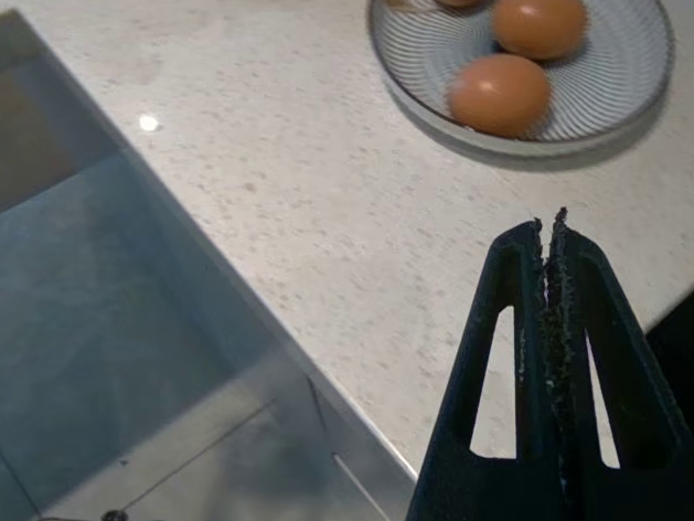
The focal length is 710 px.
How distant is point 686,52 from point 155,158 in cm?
33.1

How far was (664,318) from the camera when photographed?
13.23 inches

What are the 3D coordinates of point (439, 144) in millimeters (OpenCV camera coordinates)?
(54, -67, 405)

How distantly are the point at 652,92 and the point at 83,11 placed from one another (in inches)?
13.48

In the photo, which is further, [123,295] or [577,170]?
[123,295]

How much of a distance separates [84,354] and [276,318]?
1.013m

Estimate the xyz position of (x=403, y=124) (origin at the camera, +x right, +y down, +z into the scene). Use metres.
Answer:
(0.034, -0.079, 0.415)

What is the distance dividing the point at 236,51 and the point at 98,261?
3.331ft

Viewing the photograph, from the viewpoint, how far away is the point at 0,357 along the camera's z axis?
1290mm

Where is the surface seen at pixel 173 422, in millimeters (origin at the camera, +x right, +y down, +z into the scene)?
(-271, 261, 1206)

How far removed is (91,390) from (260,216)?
3.166ft

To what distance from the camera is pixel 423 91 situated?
414 mm

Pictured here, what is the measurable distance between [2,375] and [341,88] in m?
1.048

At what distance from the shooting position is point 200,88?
433 millimetres

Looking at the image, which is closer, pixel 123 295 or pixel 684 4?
pixel 684 4

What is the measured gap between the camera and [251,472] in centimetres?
115.0

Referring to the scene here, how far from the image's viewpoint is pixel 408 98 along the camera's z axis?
0.384 meters

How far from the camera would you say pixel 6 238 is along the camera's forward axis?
141.8 cm

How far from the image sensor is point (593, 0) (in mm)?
436

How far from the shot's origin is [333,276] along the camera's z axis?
0.366m

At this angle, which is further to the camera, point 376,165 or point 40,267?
point 40,267

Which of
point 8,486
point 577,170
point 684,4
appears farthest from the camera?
point 8,486

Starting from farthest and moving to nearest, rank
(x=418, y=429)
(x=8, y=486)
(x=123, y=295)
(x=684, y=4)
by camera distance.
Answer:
(x=123, y=295)
(x=8, y=486)
(x=684, y=4)
(x=418, y=429)
